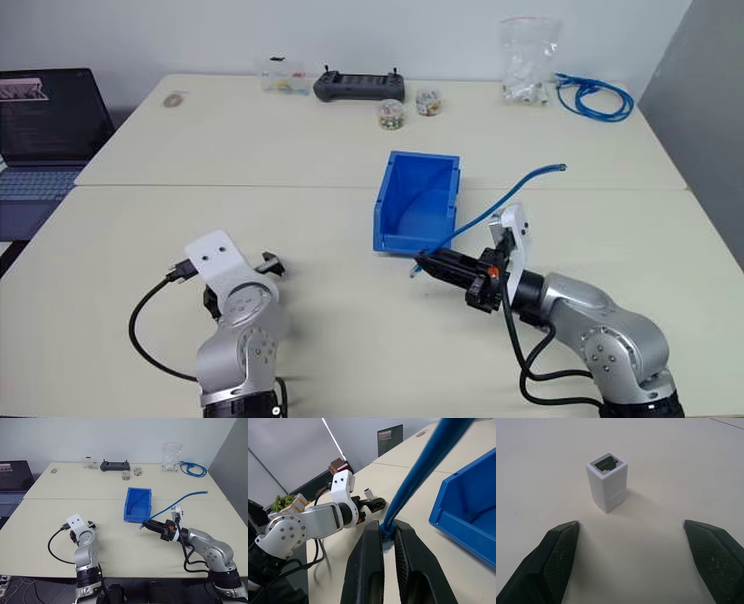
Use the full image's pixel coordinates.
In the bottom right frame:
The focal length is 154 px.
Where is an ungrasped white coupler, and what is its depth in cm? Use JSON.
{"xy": [607, 482], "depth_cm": 8.9}
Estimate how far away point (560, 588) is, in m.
0.068
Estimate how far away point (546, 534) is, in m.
0.071
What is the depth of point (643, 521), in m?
0.108
